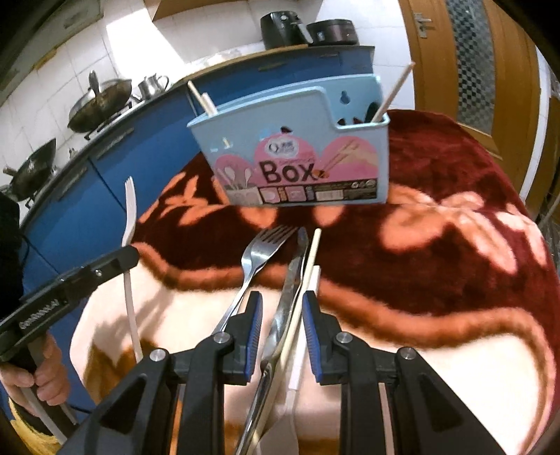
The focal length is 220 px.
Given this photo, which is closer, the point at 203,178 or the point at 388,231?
the point at 388,231

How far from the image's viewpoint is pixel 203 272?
192mm

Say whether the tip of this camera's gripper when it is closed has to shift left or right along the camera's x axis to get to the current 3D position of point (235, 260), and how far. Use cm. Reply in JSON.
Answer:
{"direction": "left", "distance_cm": 4.2}

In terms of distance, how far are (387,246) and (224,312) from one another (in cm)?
13.9

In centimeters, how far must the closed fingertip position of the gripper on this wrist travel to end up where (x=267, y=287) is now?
3.6

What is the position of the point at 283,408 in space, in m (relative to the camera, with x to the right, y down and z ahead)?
(0.002, 0.100, 0.101)

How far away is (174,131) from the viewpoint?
577 mm

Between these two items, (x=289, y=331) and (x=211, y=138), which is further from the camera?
(x=211, y=138)

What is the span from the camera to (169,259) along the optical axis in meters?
0.220

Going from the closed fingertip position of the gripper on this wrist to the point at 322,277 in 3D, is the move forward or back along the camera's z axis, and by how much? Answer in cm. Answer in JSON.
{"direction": "forward", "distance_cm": 2.6}

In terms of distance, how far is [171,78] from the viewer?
0.778 m

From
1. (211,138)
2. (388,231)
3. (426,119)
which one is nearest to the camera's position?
(388,231)

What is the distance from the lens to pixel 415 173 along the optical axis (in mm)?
212

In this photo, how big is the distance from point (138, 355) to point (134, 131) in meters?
0.653

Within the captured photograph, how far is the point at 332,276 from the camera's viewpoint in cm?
15.3

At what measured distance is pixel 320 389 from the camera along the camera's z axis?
0.105m

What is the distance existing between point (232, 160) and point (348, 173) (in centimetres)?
11.2

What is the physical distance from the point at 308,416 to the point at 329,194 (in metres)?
0.186

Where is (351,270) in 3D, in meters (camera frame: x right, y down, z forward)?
(0.052, 0.020, 0.152)

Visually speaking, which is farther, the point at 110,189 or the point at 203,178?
the point at 110,189

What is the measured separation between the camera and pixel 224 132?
6.94 inches

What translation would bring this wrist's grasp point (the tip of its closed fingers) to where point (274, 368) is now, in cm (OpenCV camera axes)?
(-0.5, 4.2, -1.1)

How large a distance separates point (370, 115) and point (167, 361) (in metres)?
0.240

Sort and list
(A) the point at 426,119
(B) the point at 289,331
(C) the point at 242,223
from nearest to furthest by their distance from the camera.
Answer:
(B) the point at 289,331 → (C) the point at 242,223 → (A) the point at 426,119

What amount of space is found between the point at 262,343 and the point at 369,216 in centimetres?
14.0

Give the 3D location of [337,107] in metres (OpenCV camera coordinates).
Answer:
(0.059, -0.139, 0.184)

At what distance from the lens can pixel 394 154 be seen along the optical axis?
23.6 centimetres
